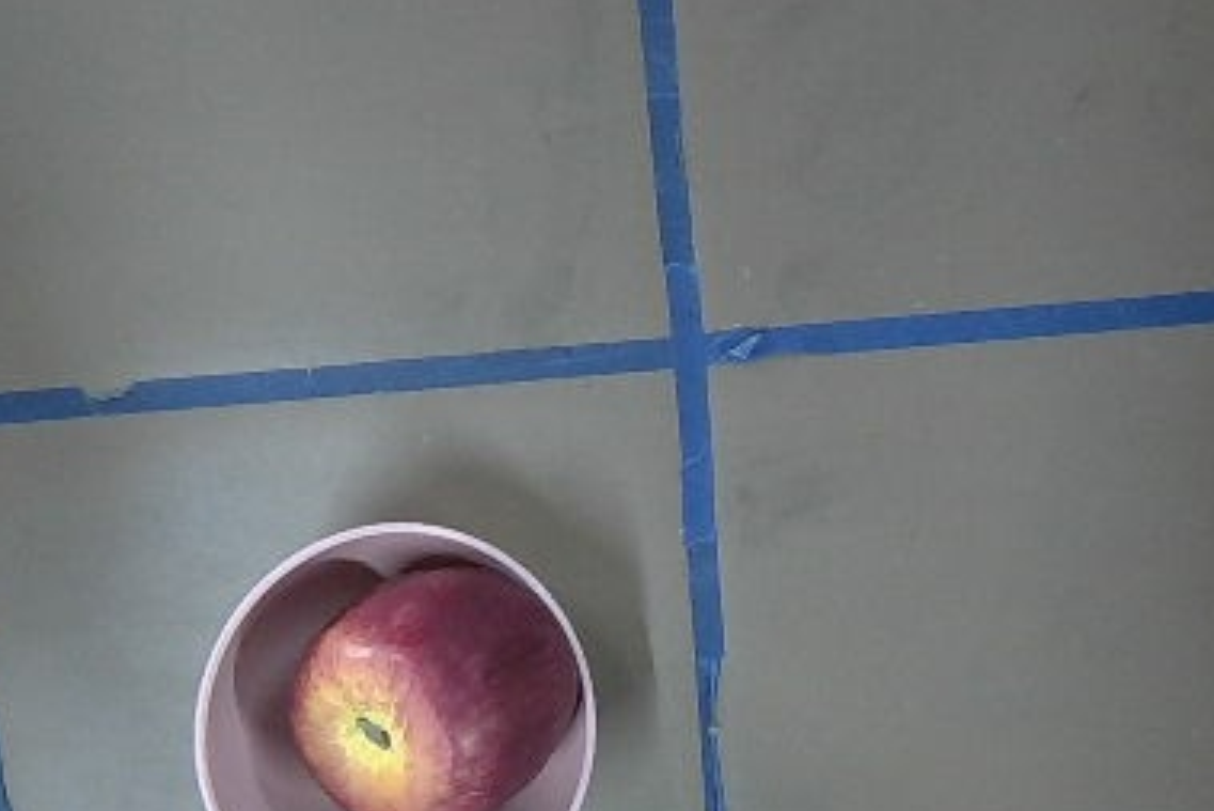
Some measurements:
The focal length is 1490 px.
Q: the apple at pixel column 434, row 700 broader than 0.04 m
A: Yes.
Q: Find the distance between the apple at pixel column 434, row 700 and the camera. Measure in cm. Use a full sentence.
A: In camera coordinates, the apple at pixel column 434, row 700 has a depth of 42.8 cm.
